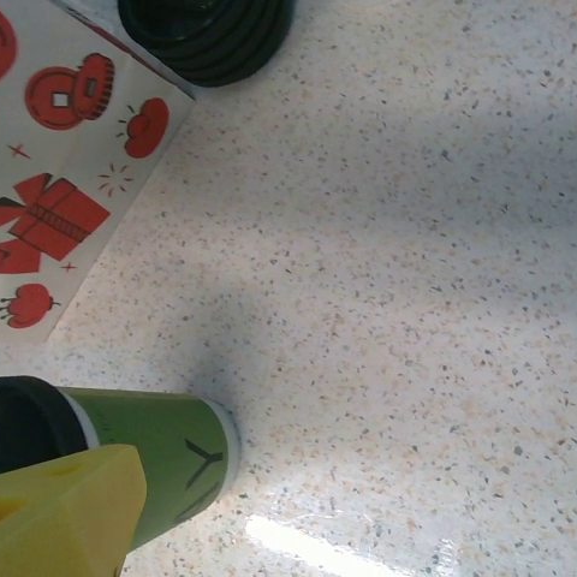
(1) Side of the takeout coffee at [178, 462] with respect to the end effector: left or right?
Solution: Left
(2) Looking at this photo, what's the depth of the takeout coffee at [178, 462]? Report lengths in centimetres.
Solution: 21.1 centimetres
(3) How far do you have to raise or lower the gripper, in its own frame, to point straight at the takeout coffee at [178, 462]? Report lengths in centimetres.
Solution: Down: 9.0 centimetres
